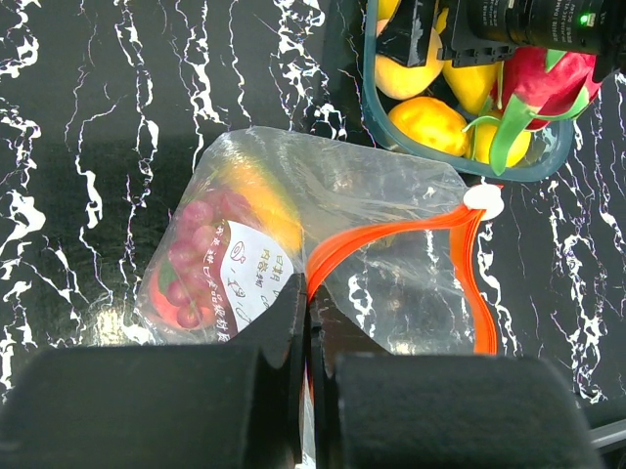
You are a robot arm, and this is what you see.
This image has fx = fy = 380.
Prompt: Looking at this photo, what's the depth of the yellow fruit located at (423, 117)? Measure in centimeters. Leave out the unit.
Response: 38.7

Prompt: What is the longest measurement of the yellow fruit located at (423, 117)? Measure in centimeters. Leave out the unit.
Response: 8.6

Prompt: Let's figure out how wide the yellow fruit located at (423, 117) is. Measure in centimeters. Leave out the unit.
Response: 5.0

